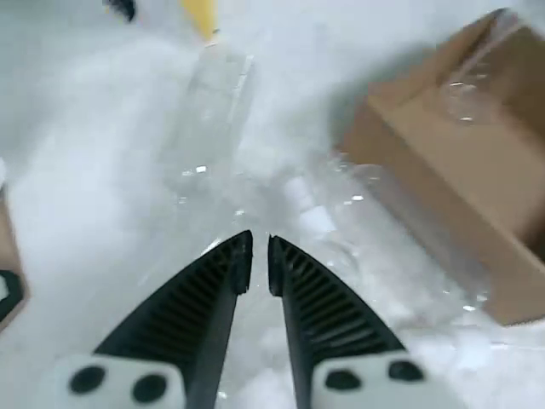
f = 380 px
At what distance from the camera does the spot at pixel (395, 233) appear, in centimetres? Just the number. 25.1
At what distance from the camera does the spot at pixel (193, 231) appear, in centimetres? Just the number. 22.6
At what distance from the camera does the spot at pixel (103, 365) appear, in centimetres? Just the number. 7.7
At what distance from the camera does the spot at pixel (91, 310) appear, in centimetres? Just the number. 19.4
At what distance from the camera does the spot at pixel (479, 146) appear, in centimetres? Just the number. 30.7
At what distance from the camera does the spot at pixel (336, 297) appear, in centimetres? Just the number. 10.6
